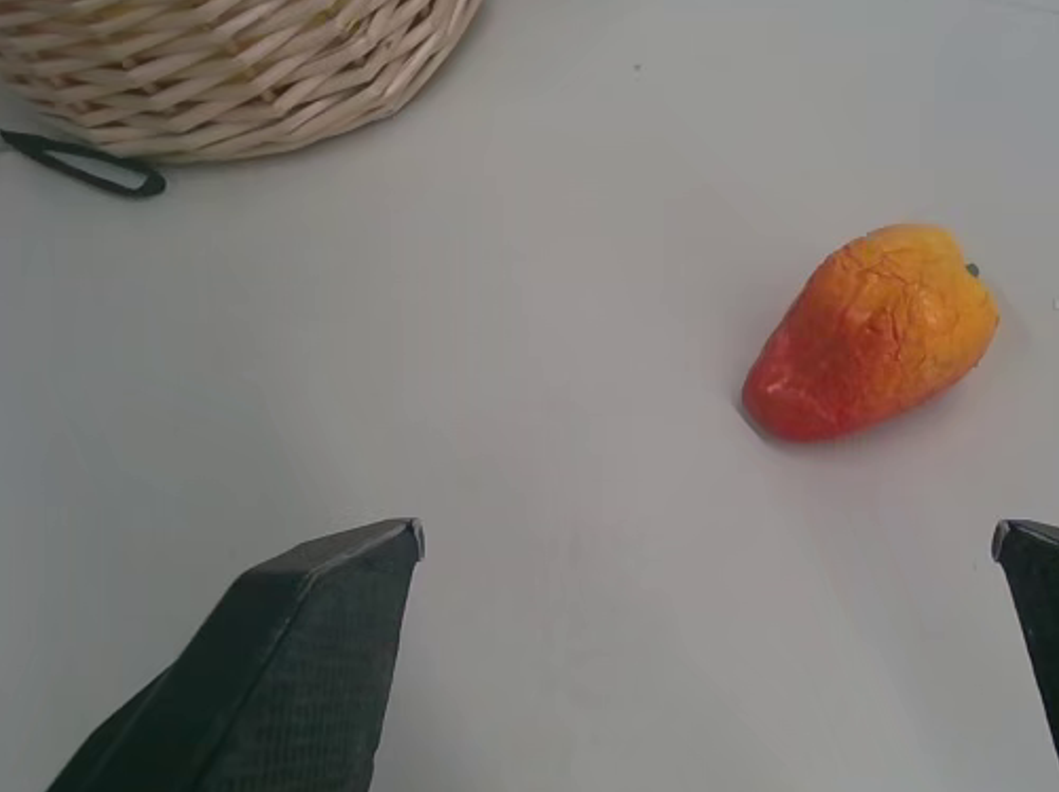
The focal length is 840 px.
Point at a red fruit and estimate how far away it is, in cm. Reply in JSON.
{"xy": [871, 330], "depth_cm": 21.1}
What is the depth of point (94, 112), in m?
0.28
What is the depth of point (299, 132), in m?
0.29
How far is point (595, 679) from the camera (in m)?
0.22
